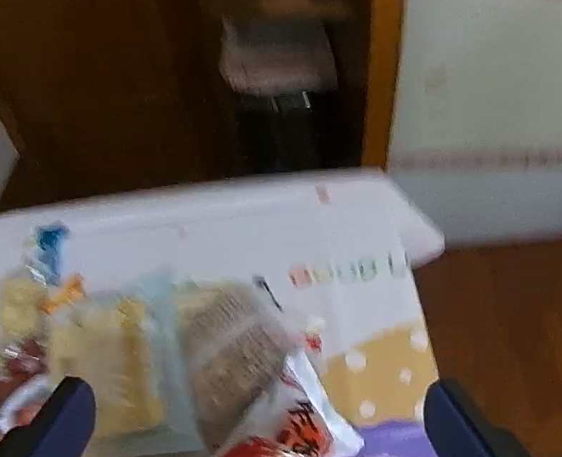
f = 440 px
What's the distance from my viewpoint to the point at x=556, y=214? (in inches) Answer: 44.4 inches
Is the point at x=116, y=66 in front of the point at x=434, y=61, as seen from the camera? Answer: no
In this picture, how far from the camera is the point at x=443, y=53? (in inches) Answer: 29.2 inches
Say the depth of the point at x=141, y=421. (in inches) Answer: 10.7 inches
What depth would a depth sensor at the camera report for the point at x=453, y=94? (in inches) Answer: 32.2 inches
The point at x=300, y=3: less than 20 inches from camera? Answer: no
